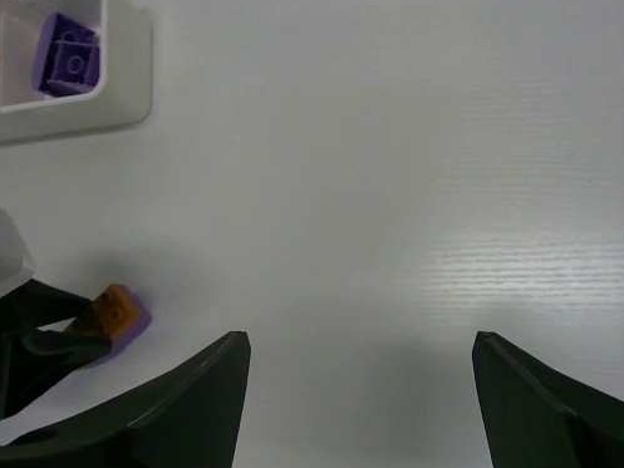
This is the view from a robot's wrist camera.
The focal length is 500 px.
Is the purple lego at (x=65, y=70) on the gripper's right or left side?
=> left
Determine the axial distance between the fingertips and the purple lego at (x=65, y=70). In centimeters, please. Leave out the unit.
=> 27.6
